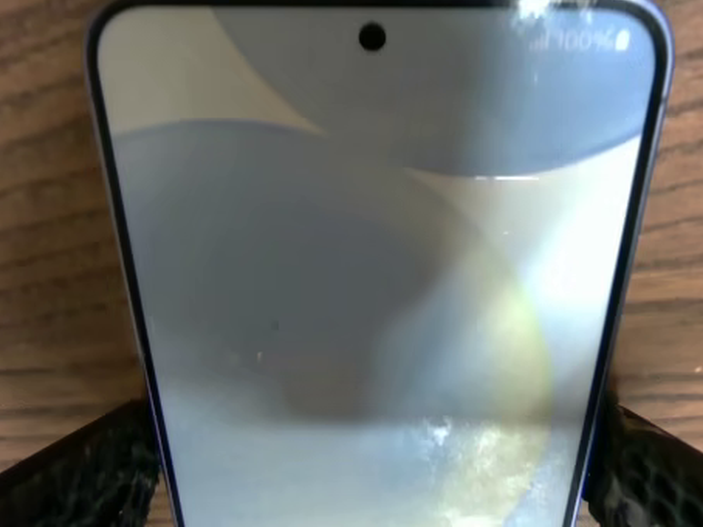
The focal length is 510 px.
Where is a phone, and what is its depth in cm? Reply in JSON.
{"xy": [380, 148], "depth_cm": 6.3}
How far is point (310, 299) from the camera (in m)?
0.074
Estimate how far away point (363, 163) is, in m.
0.064
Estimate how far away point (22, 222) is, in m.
0.081
